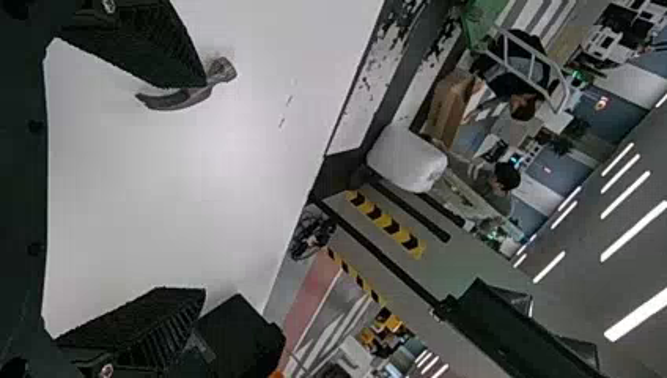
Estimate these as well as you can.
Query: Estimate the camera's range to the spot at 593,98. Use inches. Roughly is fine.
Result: About 440 inches.
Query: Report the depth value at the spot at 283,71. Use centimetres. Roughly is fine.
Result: About 45 centimetres.
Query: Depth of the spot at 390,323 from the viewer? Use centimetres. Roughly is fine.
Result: Roughly 1057 centimetres from the viewpoint.
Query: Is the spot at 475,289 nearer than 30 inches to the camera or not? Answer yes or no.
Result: no
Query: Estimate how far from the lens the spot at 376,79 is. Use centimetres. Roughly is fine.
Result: About 215 centimetres.
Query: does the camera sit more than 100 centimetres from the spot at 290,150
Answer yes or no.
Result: no
